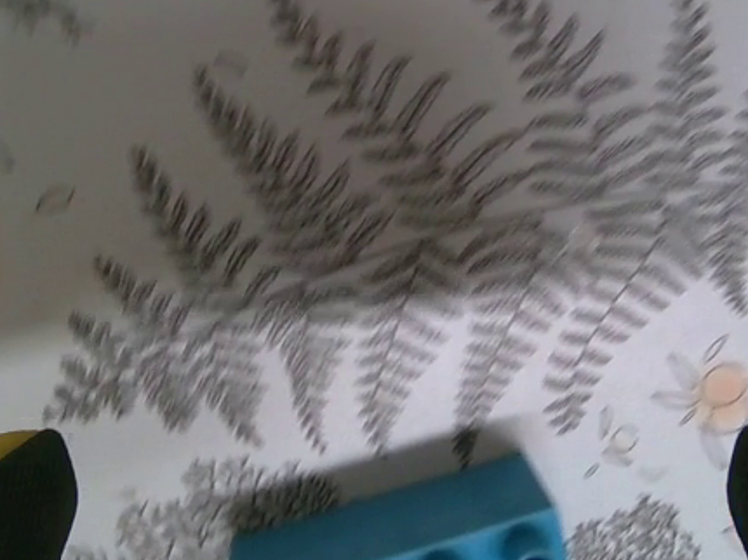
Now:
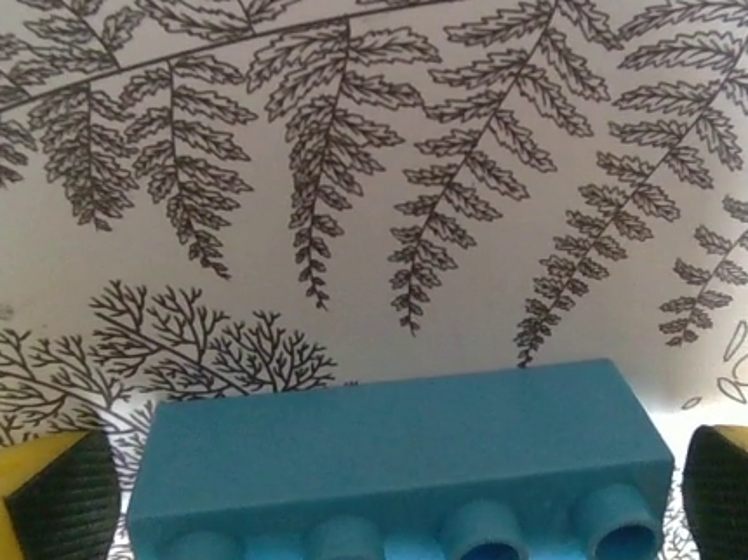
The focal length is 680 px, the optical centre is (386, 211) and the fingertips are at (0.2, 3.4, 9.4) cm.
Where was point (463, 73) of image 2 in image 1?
[375, 299]
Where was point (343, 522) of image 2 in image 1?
out of view
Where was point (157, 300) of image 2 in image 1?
[221, 468]
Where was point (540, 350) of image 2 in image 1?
[472, 454]
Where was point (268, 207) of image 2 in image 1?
[279, 398]
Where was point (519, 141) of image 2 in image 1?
[420, 329]
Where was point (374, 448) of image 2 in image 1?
[368, 539]
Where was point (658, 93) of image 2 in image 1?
[495, 283]
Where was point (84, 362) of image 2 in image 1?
[181, 518]
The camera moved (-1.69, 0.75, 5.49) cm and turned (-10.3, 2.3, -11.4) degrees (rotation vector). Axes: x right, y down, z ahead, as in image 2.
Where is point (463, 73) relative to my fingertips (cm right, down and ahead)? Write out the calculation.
Match in image 1: (375, 299)
Lens distortion: small
With the camera's turn undone = (375, 299) rotated by (10.3, -2.3, 11.4) degrees = (343, 170)
Disparity in x = 343 − 463 = -120 px
Pixels from centre = 343 − 386 = -43 px
Depth = (focal length × move right − pixels from centre × move ahead) ÷ disparity = (680 × (-1.69) − (-43) × 5.49) ÷ (-120) = (-1149.2 − (-236.07)) ÷ (-120) = -913.13 ÷ (-120) = 7.6 cm
Right of the camera = (x − centre x) × depth ÷ focal length = (463 − 386) × 7.6 ÷ 680 = 0.9 cm
Down from the camera = (y − centre y) × depth ÷ focal length = (73 − 211) × 7.6 ÷ 680 = -1.5 cm
Offset = (right, down, depth) − fingertips = (0.9, -1.5, 7.6) − (0.2, 3.4, 9.4) = (0.7, -4.9, -1.8) cm
If I closed now, would that point be between the fingertips? no
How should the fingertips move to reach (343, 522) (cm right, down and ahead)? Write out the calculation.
Match in image 1: out of view, so can't triangulate
Depth ≈ 7.5 cm
Right of the camera = (x − centre x) × depth ÷ focal length = (343 − 386) × 7.5 ÷ 680 = -0.5 cm
Down from the camera = (y − centre y) × depth ÷ focal length = (522 − 211) × 7.5 ÷ 680 = 3.4 cm
Offset = (right, down, depth) − fingertips = (-0.5, 3.4, 7.5) − (0.2, 3.4, 9.4) = (-0.7, 0.0, -1.9) cm
If I closed now, would that point be between the fingertips? yes
